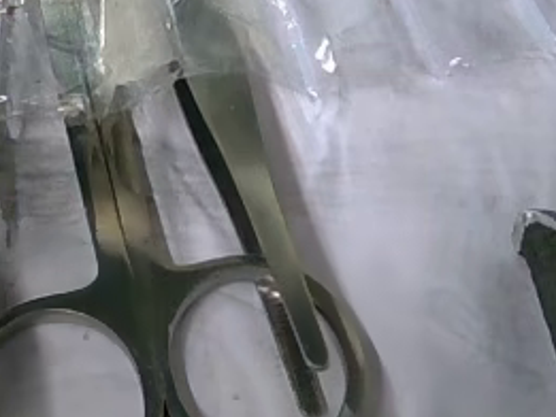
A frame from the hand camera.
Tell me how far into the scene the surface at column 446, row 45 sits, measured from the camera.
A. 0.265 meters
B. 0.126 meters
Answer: B
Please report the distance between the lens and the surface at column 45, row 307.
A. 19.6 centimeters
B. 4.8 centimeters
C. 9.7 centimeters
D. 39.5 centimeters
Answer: C
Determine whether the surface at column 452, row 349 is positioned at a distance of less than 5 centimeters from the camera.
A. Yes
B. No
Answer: B
